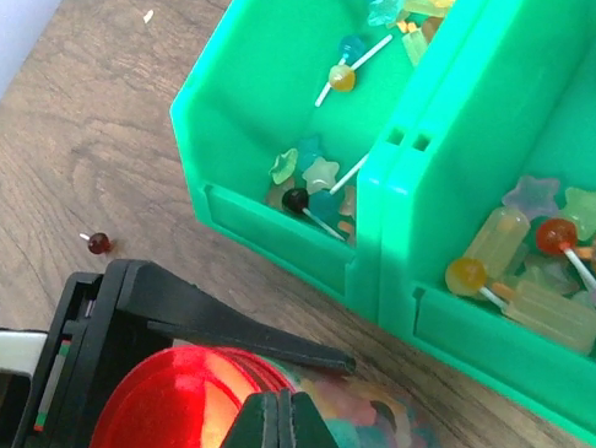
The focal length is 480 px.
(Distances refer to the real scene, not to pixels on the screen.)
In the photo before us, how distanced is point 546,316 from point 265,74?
0.168 metres

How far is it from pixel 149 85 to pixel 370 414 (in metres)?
0.323

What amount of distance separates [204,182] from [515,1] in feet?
0.495

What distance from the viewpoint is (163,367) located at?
0.399 ft

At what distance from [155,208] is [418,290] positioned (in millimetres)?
218

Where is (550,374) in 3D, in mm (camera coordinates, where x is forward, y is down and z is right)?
(145, 45, 76)

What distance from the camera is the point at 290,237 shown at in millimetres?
209

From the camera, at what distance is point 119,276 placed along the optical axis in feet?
0.525

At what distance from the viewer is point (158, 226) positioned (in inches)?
12.63

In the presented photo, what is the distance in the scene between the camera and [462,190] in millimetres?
170

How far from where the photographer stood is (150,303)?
15.5 centimetres

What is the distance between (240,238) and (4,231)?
31.5 cm

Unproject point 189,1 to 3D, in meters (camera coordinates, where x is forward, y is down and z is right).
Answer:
(0.398, -0.183, -0.090)

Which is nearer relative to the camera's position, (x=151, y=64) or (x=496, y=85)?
(x=496, y=85)

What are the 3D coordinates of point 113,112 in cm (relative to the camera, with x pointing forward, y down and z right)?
(40.1, -9.4, -15.7)

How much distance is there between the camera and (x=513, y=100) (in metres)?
0.175

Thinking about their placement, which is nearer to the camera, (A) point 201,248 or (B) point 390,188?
(B) point 390,188

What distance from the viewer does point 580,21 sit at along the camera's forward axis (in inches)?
7.59

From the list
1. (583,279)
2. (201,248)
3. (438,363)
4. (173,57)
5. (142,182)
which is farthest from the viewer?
(173,57)

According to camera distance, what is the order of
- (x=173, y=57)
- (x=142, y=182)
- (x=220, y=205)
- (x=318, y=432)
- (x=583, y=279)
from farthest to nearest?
(x=173, y=57)
(x=142, y=182)
(x=220, y=205)
(x=583, y=279)
(x=318, y=432)

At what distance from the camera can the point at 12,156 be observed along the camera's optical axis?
0.473 meters

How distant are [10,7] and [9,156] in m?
0.210

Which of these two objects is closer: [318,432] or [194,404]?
[318,432]
